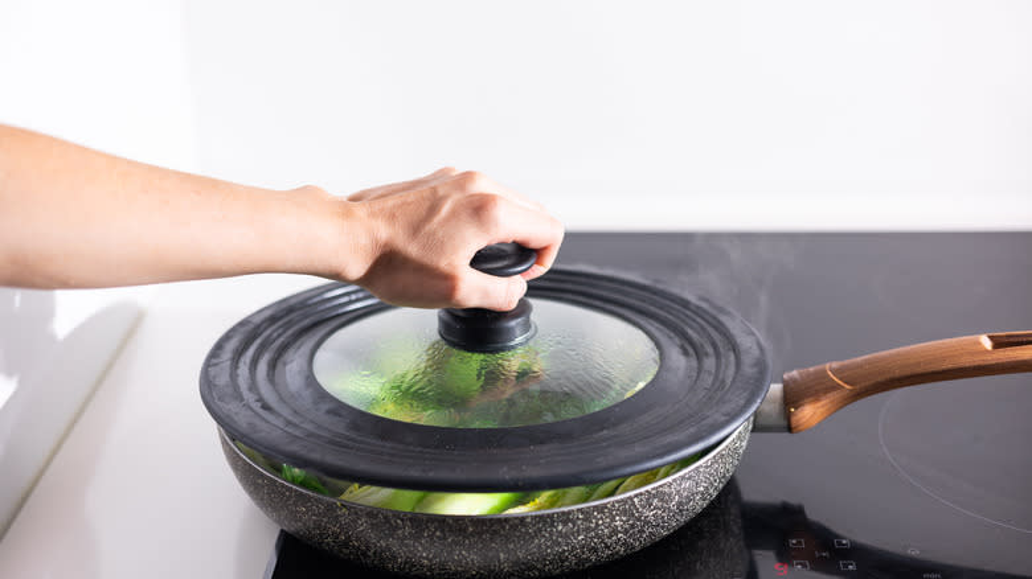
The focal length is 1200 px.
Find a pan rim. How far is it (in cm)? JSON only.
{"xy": [499, 516], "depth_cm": 55.1}
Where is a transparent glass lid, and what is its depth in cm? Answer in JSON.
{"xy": [487, 380], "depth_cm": 64.4}
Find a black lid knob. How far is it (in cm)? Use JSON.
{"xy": [490, 320], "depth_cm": 67.1}
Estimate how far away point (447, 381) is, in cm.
64.6
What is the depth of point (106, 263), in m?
0.551
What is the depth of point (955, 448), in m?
0.709
